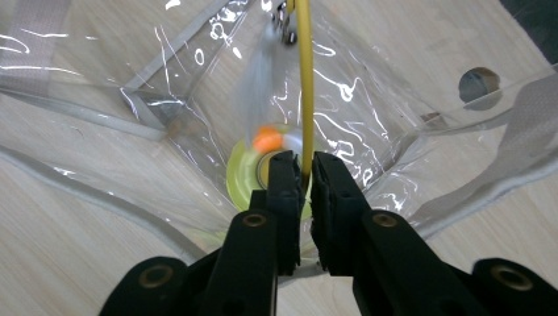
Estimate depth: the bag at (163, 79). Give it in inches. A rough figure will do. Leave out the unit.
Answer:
11
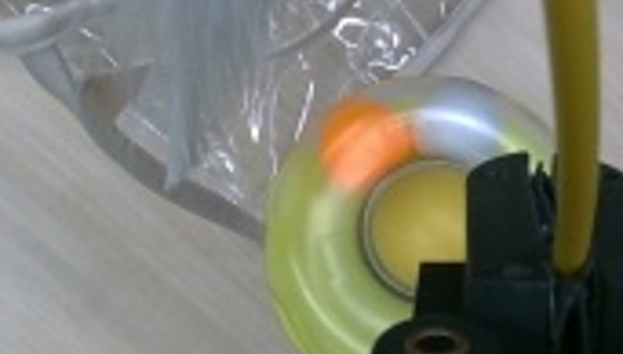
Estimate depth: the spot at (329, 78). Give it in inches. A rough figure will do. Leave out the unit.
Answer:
16
